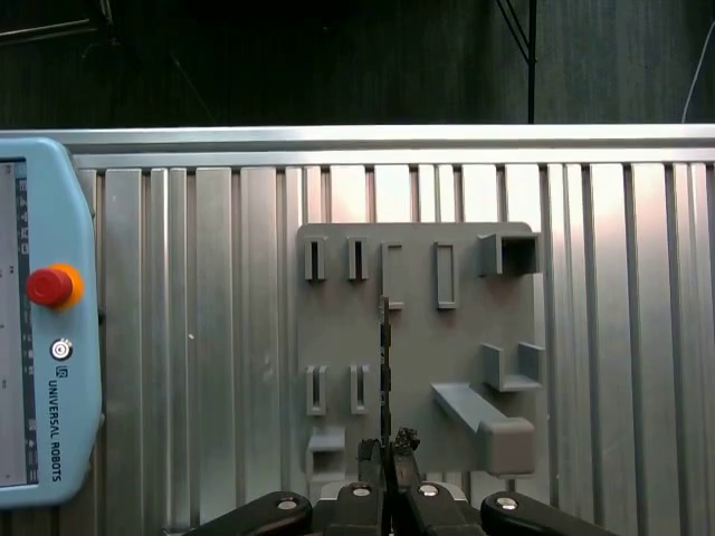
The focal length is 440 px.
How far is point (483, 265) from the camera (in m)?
0.382
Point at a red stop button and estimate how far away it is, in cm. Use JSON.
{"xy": [50, 285], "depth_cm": 33.0}
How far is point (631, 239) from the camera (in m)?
0.403
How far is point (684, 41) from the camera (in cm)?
128.8
